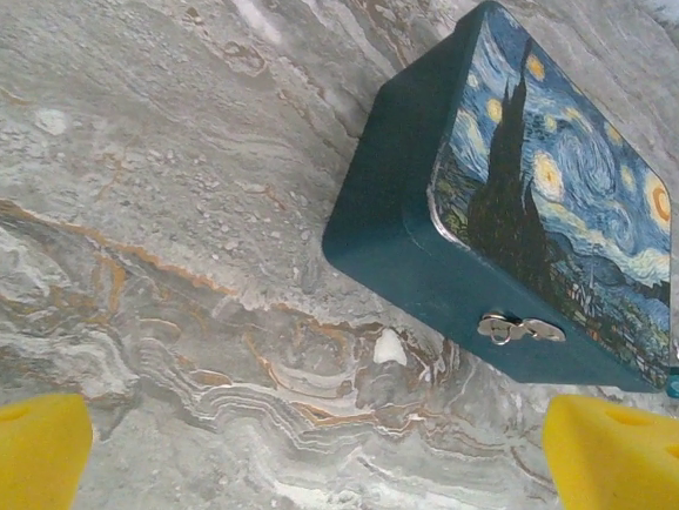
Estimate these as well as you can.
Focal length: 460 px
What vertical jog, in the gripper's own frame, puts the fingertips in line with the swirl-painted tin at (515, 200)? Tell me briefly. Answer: Nudge it 8 mm up.
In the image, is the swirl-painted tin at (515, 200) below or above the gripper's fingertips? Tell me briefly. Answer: In the image, the swirl-painted tin at (515, 200) is above the gripper's fingertips.
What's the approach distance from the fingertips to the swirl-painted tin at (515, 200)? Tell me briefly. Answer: 110 mm along the approach axis.
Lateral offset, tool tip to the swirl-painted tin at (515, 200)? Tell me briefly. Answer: It's 82 mm to the right.
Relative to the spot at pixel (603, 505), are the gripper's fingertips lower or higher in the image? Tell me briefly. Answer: In the image, the gripper's fingertips appear higher than the spot at pixel (603, 505).
